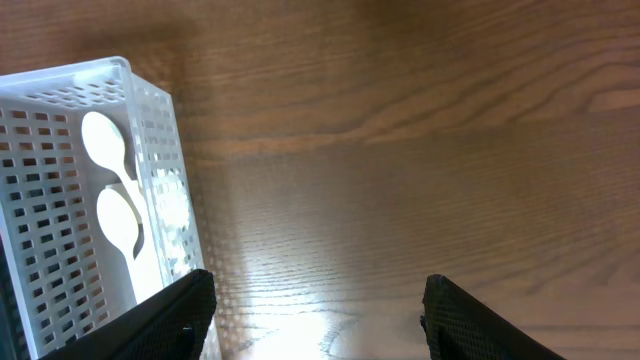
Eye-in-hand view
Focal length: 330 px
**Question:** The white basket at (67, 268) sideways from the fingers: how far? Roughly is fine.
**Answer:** left: 23 cm

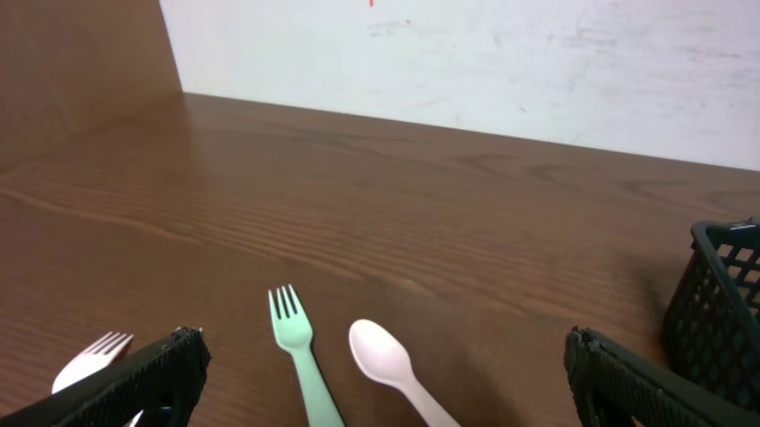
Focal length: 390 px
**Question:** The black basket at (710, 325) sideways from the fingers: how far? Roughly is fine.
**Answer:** right: 19 cm

